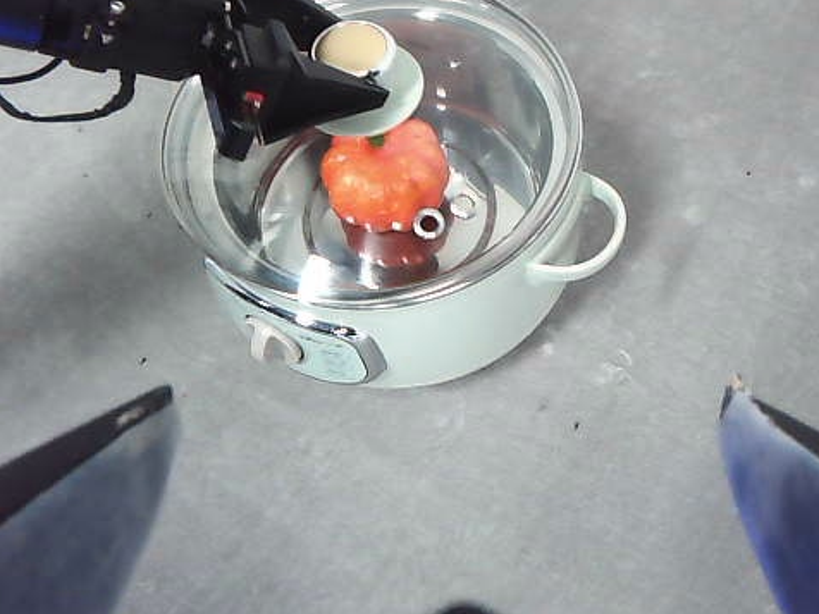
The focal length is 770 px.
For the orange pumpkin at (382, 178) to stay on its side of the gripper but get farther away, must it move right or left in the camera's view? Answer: left
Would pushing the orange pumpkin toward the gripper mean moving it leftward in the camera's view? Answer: no
